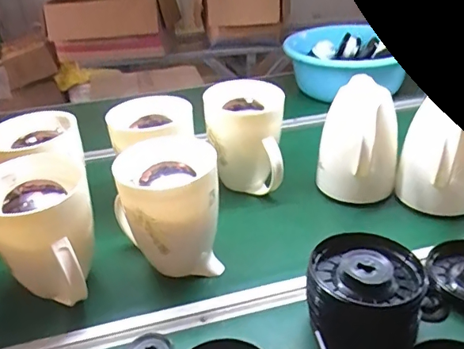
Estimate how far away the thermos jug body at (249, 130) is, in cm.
90.9
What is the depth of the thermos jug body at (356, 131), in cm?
86.9
